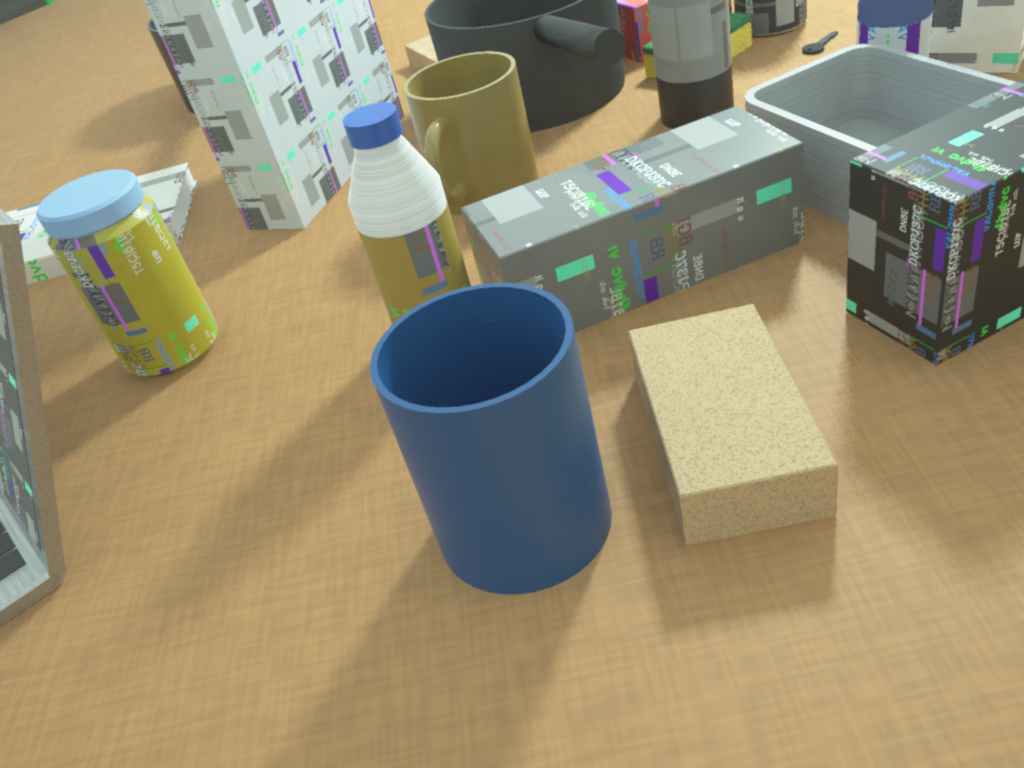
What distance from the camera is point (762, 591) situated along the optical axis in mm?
375

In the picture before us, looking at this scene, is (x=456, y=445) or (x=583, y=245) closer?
(x=456, y=445)

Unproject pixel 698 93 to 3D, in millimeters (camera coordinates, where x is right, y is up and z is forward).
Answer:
(146, 227, 697)

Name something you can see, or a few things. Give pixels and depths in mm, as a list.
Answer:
- key (818, 45): 786 mm
- mug (502, 453): 346 mm

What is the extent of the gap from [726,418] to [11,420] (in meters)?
0.352

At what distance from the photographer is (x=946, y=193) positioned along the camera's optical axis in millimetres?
403

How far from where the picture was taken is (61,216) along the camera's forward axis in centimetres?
52.6

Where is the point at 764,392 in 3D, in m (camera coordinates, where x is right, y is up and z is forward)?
(0.119, -0.004, 0.418)

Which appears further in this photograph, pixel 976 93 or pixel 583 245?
pixel 976 93

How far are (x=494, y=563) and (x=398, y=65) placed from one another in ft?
2.479

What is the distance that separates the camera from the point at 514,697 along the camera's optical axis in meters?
0.361

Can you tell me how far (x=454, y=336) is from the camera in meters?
0.408

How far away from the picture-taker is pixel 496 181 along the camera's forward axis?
0.668 m

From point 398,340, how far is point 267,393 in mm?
205

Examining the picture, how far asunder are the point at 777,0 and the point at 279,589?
26.81 inches

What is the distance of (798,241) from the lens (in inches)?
22.16

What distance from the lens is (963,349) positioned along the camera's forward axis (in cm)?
45.7

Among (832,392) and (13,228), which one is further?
(832,392)
